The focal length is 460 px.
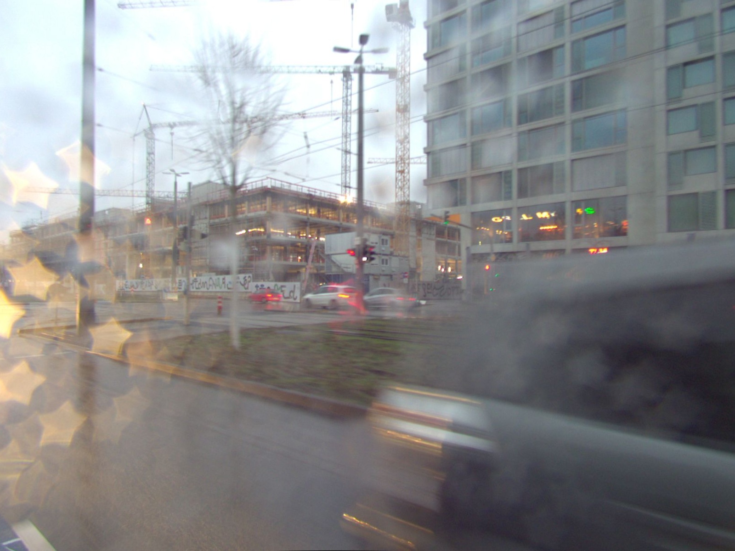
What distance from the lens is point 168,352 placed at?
31.0 ft

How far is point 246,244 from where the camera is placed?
6919 centimetres

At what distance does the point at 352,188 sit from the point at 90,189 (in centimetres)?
1146

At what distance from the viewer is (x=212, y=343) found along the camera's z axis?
10.9 m

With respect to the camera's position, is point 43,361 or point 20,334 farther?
point 20,334

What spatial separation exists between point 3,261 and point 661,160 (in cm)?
4851

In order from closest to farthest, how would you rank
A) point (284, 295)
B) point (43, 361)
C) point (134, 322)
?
1. point (43, 361)
2. point (134, 322)
3. point (284, 295)

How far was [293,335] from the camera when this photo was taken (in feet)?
38.4

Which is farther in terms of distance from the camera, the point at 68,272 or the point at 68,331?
the point at 68,272

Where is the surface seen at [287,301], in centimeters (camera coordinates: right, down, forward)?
(-855, 267, 4825)

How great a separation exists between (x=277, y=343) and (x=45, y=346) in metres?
5.66

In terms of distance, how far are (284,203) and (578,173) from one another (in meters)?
48.3

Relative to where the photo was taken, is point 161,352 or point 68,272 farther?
point 68,272

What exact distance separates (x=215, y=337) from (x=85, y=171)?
19.0ft

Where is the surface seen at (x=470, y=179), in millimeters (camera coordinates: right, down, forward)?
(9348, -8536, 42717)

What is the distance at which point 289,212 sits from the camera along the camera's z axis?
235 feet

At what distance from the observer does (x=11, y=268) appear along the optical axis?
33102mm

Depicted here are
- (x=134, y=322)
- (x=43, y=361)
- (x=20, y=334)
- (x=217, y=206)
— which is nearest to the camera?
(x=43, y=361)

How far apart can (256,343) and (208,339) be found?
63.2 inches

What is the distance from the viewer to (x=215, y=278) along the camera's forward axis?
70535 mm

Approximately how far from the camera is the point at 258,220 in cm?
7041

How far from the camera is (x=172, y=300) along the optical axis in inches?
1674

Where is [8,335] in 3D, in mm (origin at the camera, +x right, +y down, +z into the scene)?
(-10717, 1748, 13024)
